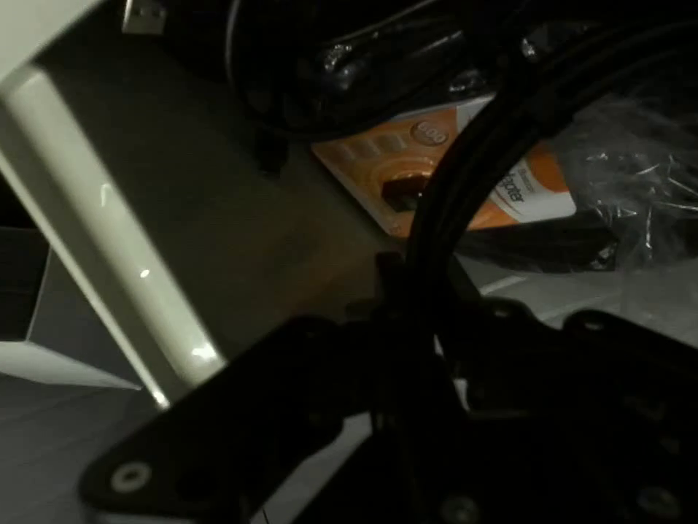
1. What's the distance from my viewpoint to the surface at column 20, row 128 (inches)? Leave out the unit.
6
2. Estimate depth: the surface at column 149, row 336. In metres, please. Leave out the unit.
0.16
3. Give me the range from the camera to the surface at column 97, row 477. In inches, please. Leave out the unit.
3
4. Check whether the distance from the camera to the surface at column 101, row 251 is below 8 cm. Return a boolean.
False
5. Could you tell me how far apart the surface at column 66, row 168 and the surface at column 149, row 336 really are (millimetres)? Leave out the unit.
51
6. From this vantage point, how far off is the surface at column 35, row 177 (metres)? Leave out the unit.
0.14
